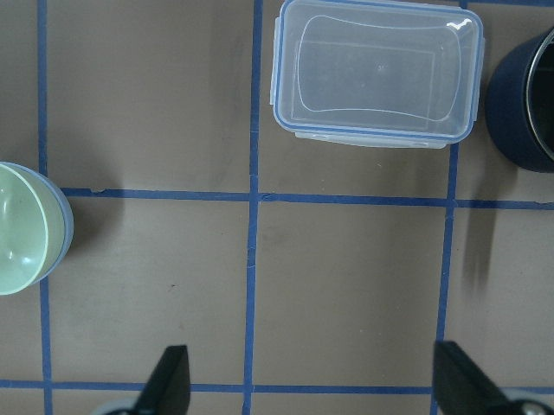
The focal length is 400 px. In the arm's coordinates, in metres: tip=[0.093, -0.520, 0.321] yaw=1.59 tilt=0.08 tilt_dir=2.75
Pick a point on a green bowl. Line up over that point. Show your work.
Green bowl: pixel (31, 216)
Spot straight below the gripper: (281, 246)
Error right in the image ~ -0.284 m
Error up in the image ~ 0.044 m
Image right, in the arm's axes = (cos(yaw), sin(yaw)) = (cos(1.59), sin(1.59)) = (-0.019, 1.000)
Image up, in the arm's axes = (-sin(yaw), cos(yaw)) = (-1.000, -0.019)
Move = error right * image right + error up * image up = -0.284 * (-0.019, 1.000) + 0.044 * (-1.000, -0.019) = (-0.039, -0.285) m
New position = tip + move = (0.093, -0.520) + (-0.039, -0.285) = (0.054, -0.805) m
Length of the move = sqrt((-0.039)**2 + (-0.285)**2) = 0.288 m
Lined up already (within 0.02 m)? 0.288 >= 0.02, so no
